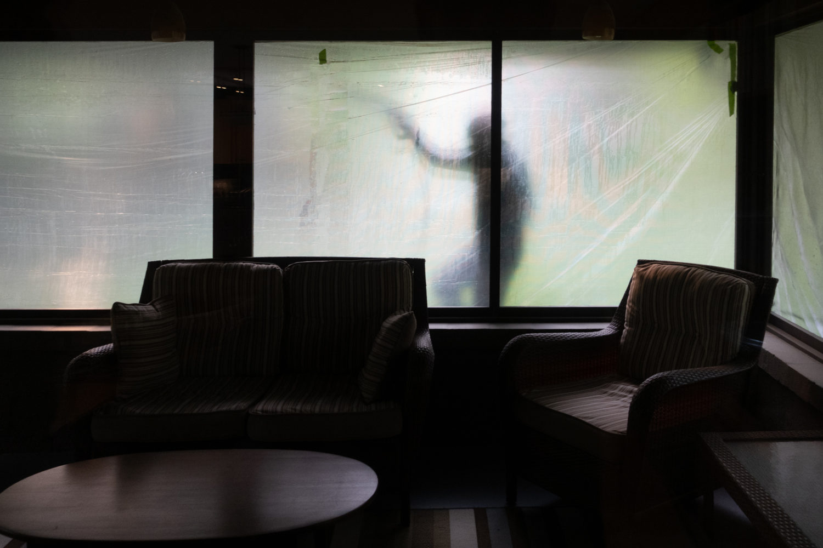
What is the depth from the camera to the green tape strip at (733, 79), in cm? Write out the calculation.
Opposite edges: (732, 42), (732, 115)
Actual size across the line of sight ≈ 34.3 cm
Size in pixels = 115 − 42 = 73 px
Focal length ≈ 670 px
Depth = focal length × actual size / size in pixels = 670 × 34.3 / 73 = 314.8 cm
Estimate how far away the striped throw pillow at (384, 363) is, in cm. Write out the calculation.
Opposite edges: (408, 311), (365, 402)
Actual size across the line of sight ≈ 37.8 cm
Size in pixels = √((408 − 365)² + (402 − 311)²) = 101 px
Depth = focal length × actual size / size in pixels = 670 × 37.8 / 101 = 250.8 cm
